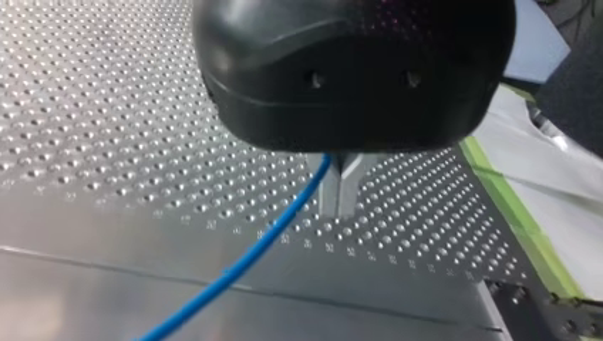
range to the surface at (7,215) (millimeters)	278
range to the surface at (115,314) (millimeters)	254
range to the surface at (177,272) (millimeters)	291
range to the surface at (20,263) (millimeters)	257
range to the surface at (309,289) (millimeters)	320
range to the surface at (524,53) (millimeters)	1108
